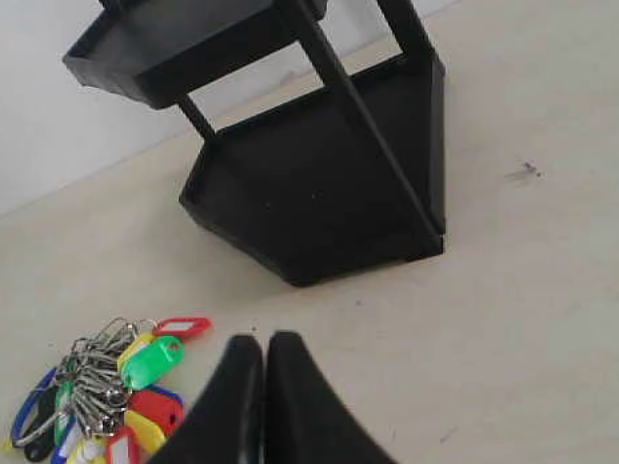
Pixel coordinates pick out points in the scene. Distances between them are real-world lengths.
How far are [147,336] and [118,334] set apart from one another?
0.058 metres

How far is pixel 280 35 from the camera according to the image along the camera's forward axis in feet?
1.033

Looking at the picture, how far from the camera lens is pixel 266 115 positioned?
625mm

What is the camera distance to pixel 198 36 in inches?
14.16

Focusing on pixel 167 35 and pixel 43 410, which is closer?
pixel 167 35

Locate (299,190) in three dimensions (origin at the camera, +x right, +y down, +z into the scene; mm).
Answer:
(-8, -33, 507)

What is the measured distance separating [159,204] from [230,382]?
59.4cm

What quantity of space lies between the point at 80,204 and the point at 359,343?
51.7cm

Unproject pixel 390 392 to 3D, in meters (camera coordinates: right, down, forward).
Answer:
(0.041, 0.083, 0.349)

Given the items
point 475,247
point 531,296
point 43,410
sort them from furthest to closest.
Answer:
point 43,410, point 475,247, point 531,296

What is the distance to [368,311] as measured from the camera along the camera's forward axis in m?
0.401

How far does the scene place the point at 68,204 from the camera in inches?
31.94

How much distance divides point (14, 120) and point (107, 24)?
0.328 meters

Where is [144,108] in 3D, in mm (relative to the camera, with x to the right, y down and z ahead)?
(-196, -147, 768)

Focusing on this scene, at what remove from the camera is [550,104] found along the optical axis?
0.459 m

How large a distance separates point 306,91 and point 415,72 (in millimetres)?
170

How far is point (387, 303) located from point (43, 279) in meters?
0.432

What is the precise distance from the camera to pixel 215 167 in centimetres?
61.7

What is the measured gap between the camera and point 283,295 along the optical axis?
45.4 centimetres

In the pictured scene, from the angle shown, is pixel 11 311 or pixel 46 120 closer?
pixel 11 311

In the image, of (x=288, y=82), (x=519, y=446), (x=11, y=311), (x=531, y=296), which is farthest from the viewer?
(x=288, y=82)

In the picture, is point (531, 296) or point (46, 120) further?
point (46, 120)

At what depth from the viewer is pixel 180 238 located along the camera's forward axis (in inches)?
23.33
